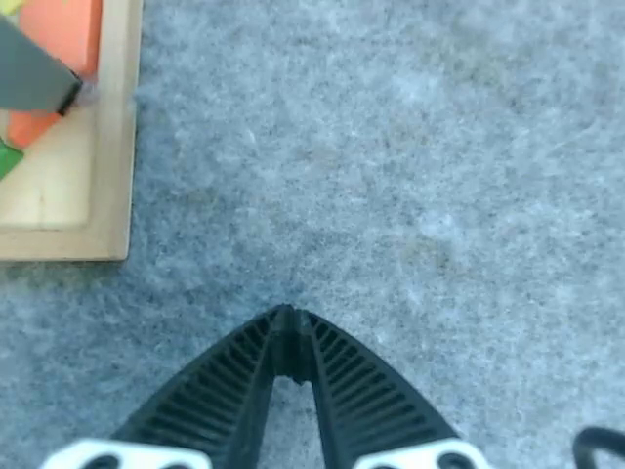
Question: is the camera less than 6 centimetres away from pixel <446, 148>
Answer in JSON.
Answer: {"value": false}

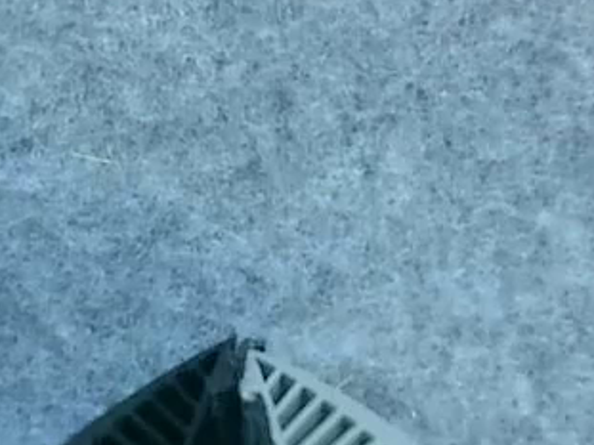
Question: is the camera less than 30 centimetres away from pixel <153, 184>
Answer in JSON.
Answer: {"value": true}

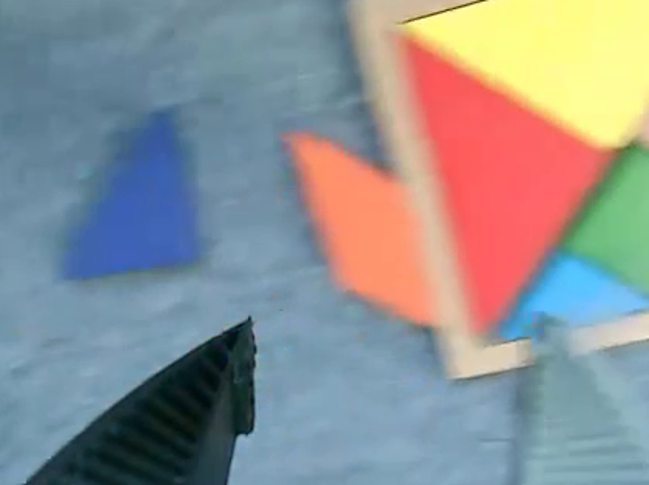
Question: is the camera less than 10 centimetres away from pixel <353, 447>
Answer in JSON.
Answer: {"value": false}

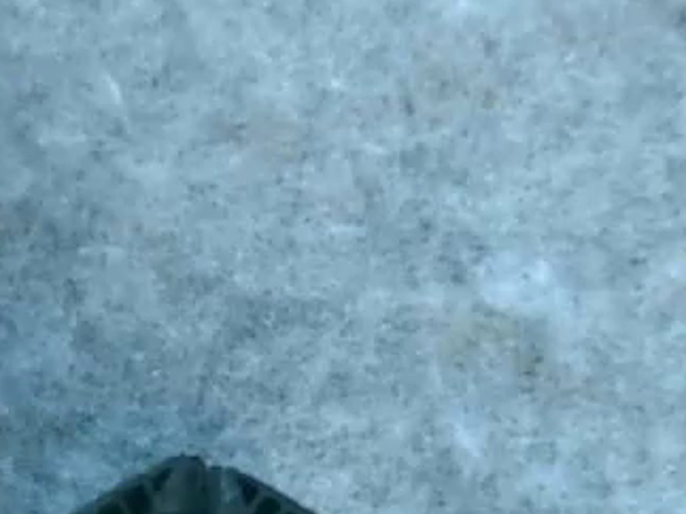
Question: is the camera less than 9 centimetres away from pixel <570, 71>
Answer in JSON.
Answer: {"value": false}

